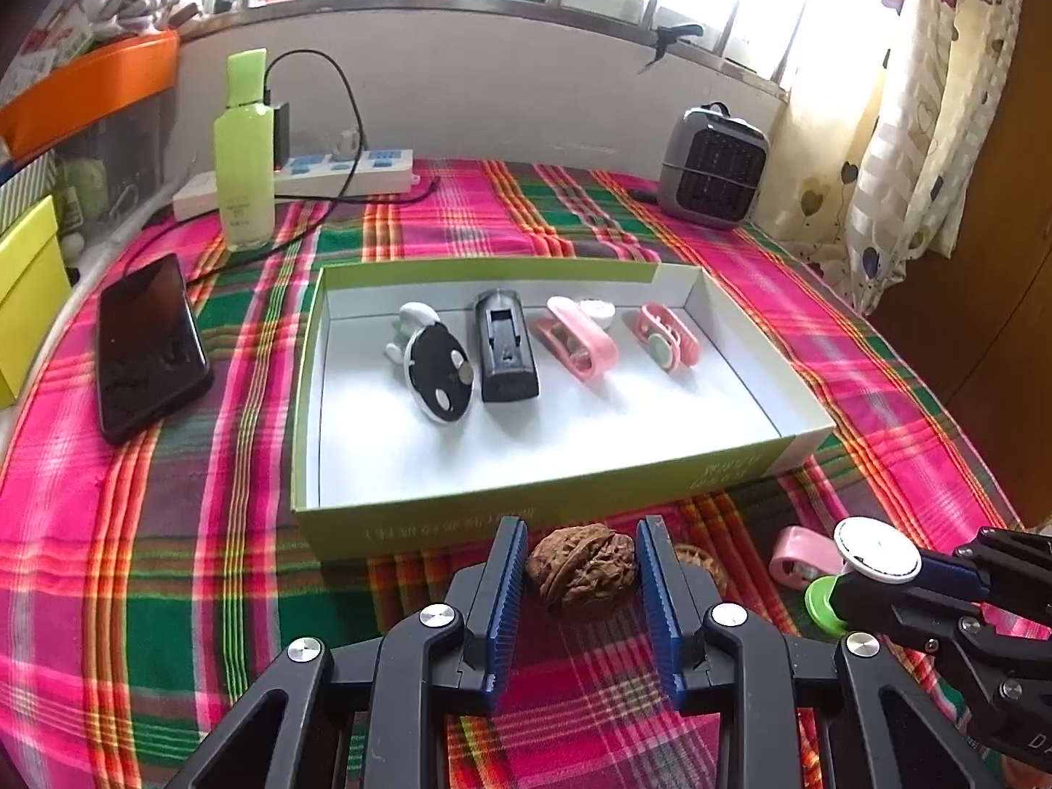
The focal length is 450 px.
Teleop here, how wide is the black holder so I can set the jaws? ~24 mm.
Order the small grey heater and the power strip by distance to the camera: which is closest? The power strip.
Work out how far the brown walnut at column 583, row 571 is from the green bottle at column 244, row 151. ~337 mm.
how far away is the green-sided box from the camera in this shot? ~137 mm.
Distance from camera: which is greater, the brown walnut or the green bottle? The green bottle.
